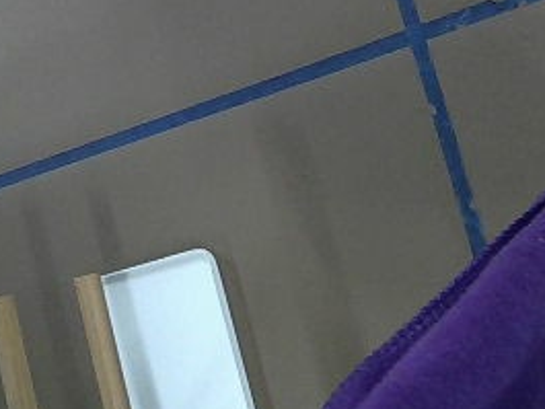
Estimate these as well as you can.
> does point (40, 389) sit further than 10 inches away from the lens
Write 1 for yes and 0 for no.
1
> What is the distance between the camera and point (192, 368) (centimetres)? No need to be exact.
64 centimetres
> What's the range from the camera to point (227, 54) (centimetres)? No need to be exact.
61 centimetres
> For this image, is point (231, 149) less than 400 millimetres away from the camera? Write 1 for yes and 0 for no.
0
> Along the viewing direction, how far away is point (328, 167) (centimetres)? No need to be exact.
59 centimetres
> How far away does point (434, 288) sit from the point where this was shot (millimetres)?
562 millimetres
